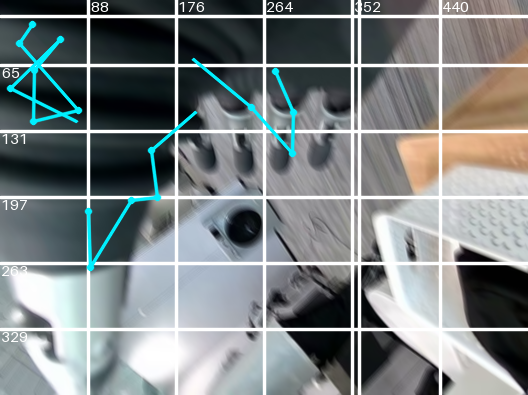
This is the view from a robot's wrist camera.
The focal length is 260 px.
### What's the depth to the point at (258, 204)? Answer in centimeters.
203.5

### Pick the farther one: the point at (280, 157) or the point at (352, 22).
point at (280, 157)

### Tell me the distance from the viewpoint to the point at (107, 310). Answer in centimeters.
7.7

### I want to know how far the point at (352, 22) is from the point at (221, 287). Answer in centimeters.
208.5

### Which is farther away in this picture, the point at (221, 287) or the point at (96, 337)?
point at (221, 287)

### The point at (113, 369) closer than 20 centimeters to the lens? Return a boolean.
True

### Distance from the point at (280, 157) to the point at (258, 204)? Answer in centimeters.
185.1

